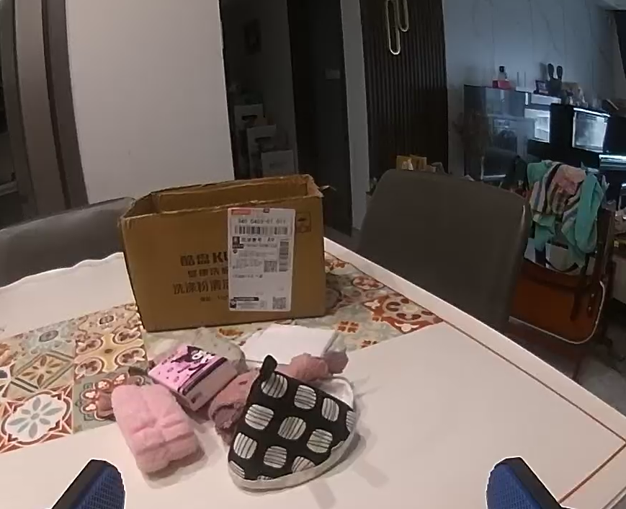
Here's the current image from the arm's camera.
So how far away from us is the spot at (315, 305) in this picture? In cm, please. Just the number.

52.6

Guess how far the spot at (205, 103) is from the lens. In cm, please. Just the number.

162.3

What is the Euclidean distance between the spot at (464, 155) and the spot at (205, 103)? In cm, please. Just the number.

201.4

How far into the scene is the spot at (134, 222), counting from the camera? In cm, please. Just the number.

46.7

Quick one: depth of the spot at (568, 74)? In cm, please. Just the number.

333.5

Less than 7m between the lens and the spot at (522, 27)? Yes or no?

yes

